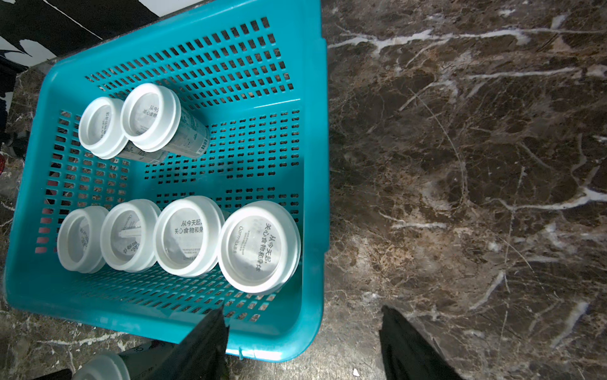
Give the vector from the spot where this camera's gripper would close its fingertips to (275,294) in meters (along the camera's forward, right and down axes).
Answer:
(0.081, -0.021, 0.026)

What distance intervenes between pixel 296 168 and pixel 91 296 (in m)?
0.237

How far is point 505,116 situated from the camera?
0.203m

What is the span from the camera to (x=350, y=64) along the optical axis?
25.9 centimetres

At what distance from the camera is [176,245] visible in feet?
0.668

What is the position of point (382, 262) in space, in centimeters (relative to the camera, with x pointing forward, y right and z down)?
(21.7, 8.3, 6.4)

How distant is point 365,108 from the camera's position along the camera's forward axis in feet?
0.804

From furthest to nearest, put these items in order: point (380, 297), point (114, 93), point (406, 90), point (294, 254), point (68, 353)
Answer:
point (68, 353) → point (114, 93) → point (406, 90) → point (380, 297) → point (294, 254)

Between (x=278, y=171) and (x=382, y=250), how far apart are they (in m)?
0.144

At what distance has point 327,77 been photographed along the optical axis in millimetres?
147

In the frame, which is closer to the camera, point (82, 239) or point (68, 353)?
point (82, 239)

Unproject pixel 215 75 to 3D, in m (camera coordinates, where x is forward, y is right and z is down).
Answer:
(0.248, -0.099, -0.130)

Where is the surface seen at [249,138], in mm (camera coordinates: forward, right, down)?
(283, -67, -70)

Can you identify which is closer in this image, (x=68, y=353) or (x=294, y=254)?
(x=294, y=254)

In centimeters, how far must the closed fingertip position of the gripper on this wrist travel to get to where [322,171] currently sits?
7.9

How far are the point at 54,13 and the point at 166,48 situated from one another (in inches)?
16.25

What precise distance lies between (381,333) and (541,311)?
0.612 ft

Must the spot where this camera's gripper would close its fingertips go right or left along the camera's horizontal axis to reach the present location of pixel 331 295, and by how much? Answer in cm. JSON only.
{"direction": "right", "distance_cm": 3.3}

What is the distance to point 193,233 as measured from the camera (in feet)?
0.664

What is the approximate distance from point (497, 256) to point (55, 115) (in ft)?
1.661

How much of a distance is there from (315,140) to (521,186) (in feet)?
0.649

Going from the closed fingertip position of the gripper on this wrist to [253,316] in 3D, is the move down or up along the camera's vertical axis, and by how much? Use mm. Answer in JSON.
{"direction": "down", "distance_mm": 31}

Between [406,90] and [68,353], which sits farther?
[68,353]

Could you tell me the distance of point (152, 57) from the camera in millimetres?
236

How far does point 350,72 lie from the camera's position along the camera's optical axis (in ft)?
0.844

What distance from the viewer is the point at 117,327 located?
6.67 inches

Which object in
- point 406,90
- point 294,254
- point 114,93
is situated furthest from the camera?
point 114,93
